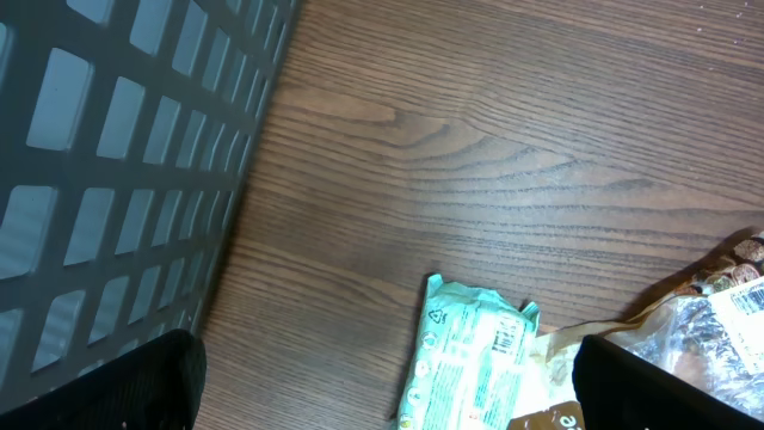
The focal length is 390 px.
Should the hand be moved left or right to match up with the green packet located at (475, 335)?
right
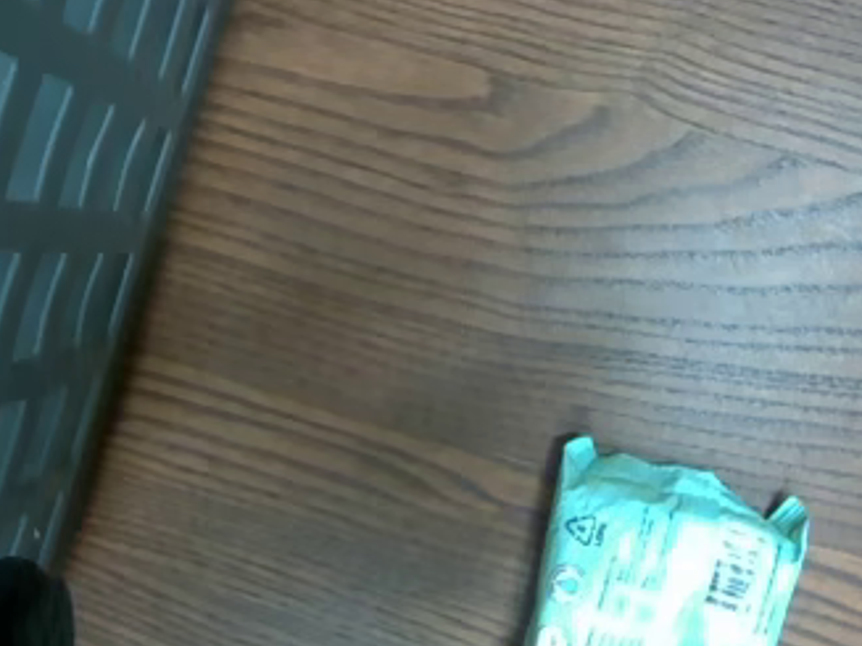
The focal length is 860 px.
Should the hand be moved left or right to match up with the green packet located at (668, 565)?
right
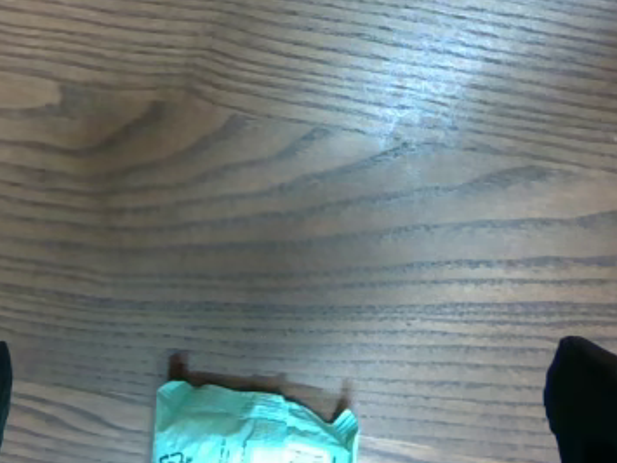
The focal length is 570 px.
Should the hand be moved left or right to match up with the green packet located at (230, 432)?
left
